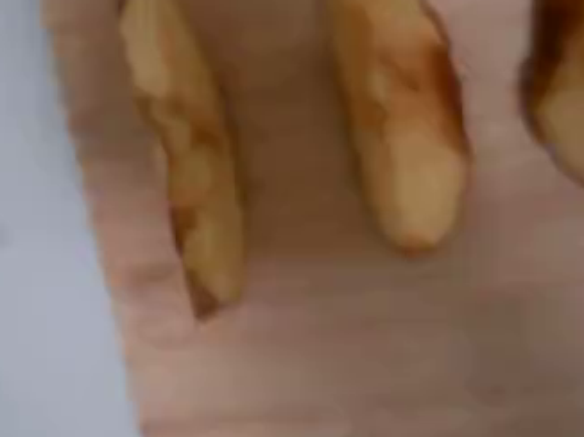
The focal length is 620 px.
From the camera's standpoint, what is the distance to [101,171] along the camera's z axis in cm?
16.9

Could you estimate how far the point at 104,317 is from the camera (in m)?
0.169

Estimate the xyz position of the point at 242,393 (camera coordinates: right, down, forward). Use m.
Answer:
(-0.013, 0.045, 0.158)

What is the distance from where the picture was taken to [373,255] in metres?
0.155

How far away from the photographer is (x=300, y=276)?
157 millimetres

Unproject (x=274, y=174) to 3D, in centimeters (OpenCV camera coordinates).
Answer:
(-0.4, -1.1, 16.1)

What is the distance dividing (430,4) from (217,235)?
2.91 inches

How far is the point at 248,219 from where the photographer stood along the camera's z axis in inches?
6.34

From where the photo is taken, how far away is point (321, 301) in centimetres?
15.6

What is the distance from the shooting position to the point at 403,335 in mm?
152

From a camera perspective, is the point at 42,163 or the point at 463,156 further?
the point at 42,163

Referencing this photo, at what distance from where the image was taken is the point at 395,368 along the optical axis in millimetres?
152

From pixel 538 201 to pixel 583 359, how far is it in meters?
0.036

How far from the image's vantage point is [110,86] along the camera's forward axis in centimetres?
16.9

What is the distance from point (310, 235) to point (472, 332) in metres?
0.043

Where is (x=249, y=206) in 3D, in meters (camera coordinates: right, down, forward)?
(-0.011, -0.003, 0.161)
